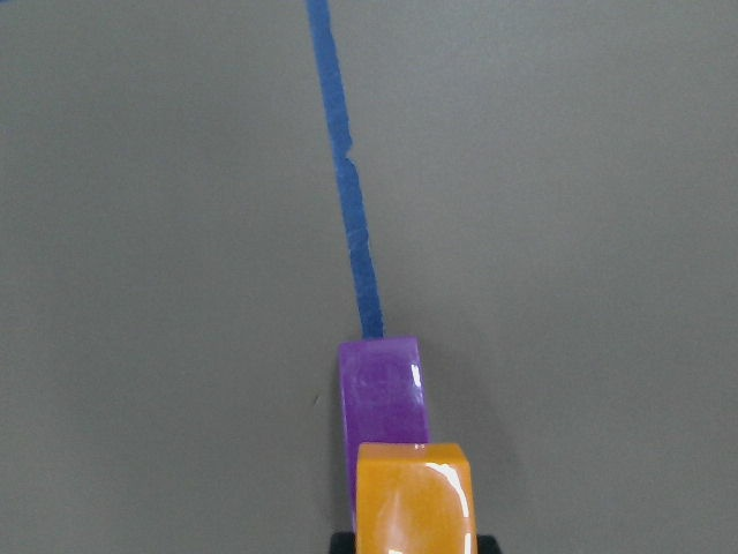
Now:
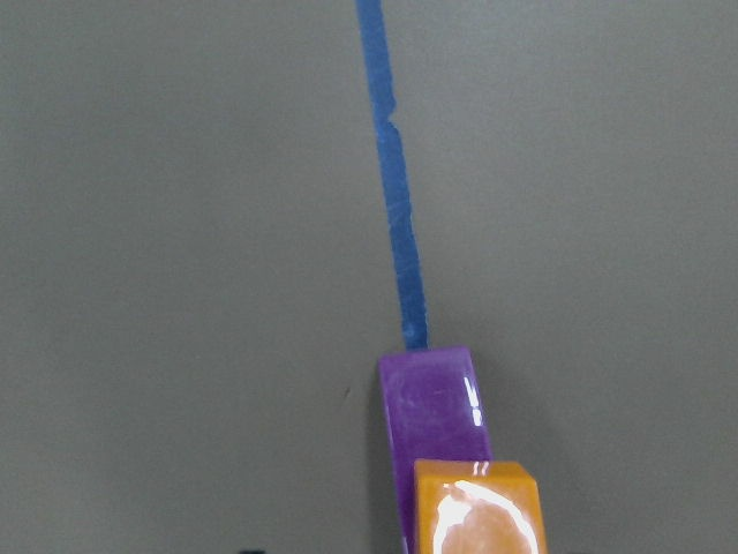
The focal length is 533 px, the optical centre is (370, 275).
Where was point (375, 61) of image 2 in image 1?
[333, 104]
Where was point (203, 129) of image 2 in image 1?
[181, 168]
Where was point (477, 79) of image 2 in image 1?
[424, 118]
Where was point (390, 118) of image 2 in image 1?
[347, 154]
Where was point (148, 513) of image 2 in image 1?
[143, 509]
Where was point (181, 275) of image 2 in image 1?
[166, 298]
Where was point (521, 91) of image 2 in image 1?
[462, 128]
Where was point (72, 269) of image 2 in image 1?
[67, 296]
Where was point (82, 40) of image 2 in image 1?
[69, 89]
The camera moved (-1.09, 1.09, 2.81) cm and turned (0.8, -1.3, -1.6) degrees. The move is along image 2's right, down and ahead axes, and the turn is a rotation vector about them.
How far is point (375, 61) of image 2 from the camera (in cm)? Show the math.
In image 1: (333, 104)
Lens distortion: small
With the camera's turn undone = (333, 104) rotated by (-0.8, 1.3, 1.6) degrees = (350, 112)
Disparity in y = 112 - 61 = 51 px
Pixels from centre = 112 - 275 = -163 px
Depth = (focal length × move down - pixels from centre × move ahead) / disparity = (533 × 1.09 - (-163) × 2.81) / 51 = (580.97 - (-458.03)) / 51 = 1039 / 51 = 20.4 cm
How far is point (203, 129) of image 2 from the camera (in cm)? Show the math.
In image 1: (181, 168)
Lens distortion: small
With the camera's turn undone = (181, 168) rotated by (-0.8, 1.3, 1.6) degrees = (198, 172)
Disparity in y = 172 - 129 = 43 px
Pixels from centre = 172 - 275 = -103 px
Depth = (focal length × move down - pixels from centre × move ahead) / disparity = (533 × 1.09 - (-103) × 2.81) / 43 = (580.97 - (-289.43)) / 43 = 870.4 / 43 = 20.2 cm
